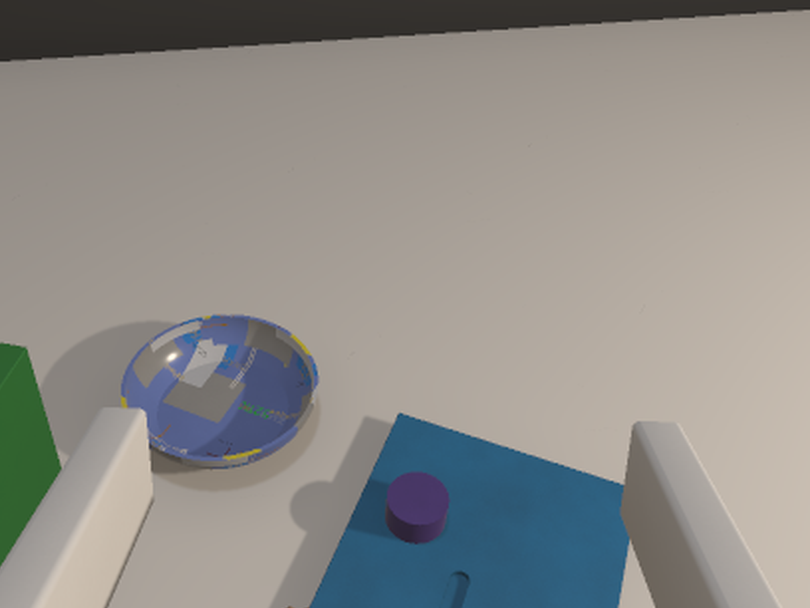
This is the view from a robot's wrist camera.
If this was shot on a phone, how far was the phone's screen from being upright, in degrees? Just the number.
43
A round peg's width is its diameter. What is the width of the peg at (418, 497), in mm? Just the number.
32
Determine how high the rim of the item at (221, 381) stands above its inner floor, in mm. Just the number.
23
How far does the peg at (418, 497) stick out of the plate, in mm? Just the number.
17
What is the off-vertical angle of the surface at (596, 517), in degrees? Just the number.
90
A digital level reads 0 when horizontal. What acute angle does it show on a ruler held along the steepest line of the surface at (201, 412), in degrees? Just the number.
0
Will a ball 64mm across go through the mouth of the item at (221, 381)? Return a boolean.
True
